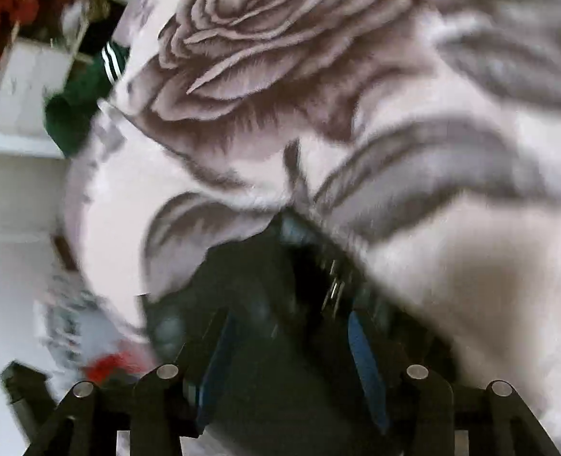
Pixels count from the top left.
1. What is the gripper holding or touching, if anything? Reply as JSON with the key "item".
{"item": "dark crumpled fabric"}
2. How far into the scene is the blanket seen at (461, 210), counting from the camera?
Looks like 18.6 centimeters.
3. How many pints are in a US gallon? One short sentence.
There are 8 pints in a US gallon.
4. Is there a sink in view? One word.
No
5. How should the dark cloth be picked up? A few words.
Pinch a raised fold and lift gently.
